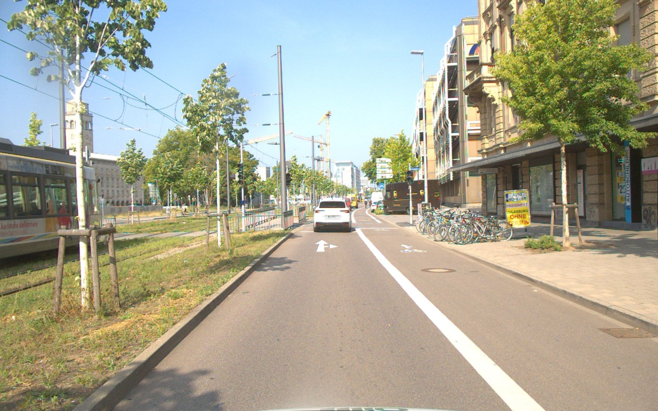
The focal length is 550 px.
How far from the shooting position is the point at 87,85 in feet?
23.9

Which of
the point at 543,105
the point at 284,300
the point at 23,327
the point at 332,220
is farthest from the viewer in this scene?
the point at 332,220

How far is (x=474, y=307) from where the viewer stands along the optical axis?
8016mm

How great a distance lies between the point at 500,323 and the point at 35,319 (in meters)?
5.70

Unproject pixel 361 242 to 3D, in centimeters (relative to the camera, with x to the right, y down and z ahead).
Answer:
(98, 140, 2010)

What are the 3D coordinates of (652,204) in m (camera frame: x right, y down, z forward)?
(10.79, 0.08, 18.80)

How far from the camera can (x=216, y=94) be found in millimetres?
17141

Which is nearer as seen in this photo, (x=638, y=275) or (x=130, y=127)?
(x=638, y=275)

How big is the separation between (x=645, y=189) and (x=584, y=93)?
714 cm

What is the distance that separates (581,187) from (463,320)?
20175 mm

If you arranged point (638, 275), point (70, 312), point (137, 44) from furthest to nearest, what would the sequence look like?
point (638, 275) → point (137, 44) → point (70, 312)

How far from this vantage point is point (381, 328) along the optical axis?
667 cm

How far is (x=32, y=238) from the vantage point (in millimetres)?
16140

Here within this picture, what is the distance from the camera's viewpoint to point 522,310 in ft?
25.7

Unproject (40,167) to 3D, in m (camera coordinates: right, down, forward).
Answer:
(-8.93, -1.01, 16.81)

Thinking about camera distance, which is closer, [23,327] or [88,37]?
[23,327]

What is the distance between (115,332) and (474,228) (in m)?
14.4

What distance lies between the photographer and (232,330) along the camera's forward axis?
657 cm

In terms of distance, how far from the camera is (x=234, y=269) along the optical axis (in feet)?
37.4

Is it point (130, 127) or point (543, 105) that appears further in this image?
point (130, 127)

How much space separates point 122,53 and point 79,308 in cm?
333

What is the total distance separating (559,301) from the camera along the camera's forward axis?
8468 mm

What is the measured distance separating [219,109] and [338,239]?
7147 mm
